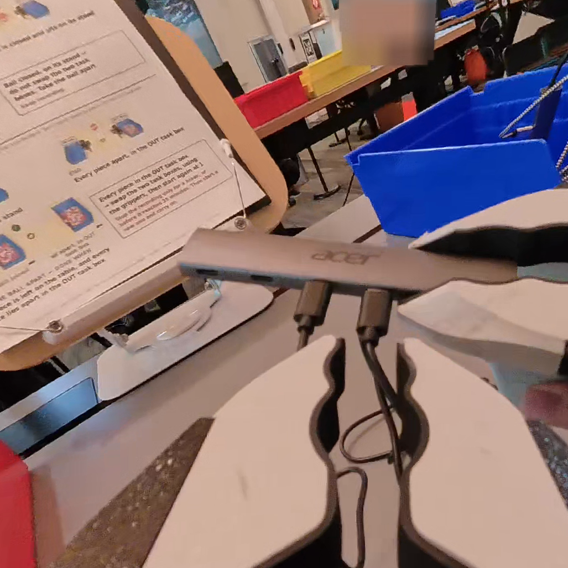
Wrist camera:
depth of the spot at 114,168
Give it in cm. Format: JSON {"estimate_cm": 49.2}
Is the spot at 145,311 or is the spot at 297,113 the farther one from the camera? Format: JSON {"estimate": "spot at 145,311"}
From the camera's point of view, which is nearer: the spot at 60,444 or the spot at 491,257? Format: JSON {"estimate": "spot at 491,257"}
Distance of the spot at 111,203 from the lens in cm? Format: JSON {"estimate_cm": 48.1}
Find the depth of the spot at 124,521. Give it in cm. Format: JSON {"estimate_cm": 7.2}
